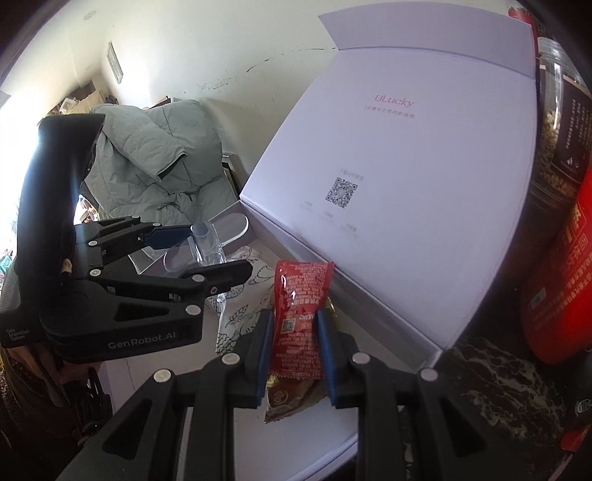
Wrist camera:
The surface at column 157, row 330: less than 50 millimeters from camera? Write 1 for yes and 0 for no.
0
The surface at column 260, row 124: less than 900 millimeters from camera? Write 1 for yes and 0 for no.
1
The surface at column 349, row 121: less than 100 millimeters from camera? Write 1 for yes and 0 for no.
0
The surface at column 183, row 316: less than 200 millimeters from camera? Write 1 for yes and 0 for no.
1
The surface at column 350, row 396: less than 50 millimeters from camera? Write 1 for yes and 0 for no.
0
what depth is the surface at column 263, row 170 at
I'd estimate 8.3 inches.
